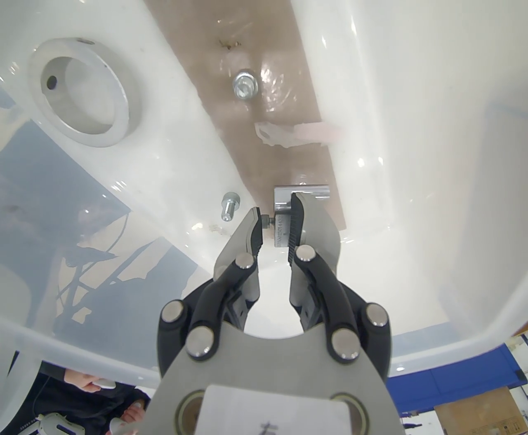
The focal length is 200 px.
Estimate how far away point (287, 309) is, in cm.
27.7
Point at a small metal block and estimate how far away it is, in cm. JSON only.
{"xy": [281, 220], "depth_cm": 12.9}
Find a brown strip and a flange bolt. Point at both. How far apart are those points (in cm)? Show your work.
Brown strip: at (275, 164), depth ~ 13.1 cm
Flange bolt: at (244, 86), depth ~ 9.7 cm
Difference in the image plane ~ 3.7 cm
Depth difference = 13.1 - 9.7 = 3.4 cm
Straight-line distance = sqrt(difference in the image plane**2 + depth difference**2) = sqrt(3.7**2 + 3.4**2) = 5.0 cm
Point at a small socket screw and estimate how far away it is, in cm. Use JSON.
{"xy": [227, 204], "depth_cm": 13.7}
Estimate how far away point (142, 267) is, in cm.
15.2
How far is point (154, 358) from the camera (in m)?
0.12
